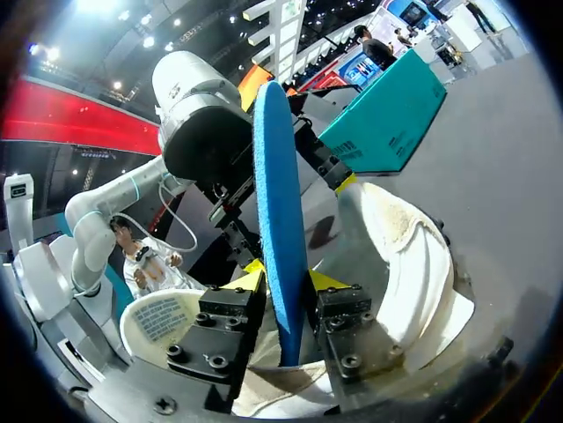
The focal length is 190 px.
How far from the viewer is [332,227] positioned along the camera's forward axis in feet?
1.212

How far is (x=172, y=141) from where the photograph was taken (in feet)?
0.337

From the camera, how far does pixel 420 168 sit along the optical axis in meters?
0.237

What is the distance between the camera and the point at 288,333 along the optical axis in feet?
0.247

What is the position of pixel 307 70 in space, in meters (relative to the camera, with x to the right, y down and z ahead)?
(0.838, -5.090, 5.795)

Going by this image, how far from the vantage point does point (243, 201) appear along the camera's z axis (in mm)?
182

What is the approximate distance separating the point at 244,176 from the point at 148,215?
17.153 ft

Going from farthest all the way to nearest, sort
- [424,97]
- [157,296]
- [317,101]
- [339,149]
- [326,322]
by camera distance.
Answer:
[317,101], [339,149], [424,97], [157,296], [326,322]

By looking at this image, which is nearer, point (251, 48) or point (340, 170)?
point (340, 170)

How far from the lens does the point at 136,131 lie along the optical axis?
3.992 metres

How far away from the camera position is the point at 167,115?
0.104m

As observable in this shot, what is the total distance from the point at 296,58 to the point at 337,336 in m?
7.746

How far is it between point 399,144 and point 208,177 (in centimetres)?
31.0

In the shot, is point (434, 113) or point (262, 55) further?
point (262, 55)

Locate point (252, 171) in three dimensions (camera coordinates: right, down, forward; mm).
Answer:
(-30, -29, 167)

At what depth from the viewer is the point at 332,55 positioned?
5538mm

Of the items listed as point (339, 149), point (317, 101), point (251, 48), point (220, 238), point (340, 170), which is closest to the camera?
point (340, 170)

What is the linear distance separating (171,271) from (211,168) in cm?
136.6

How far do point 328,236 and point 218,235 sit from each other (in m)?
2.490

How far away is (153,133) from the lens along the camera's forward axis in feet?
14.904

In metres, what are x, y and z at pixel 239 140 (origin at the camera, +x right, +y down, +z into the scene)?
(-0.038, -0.052, 0.146)

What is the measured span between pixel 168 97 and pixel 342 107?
2843mm
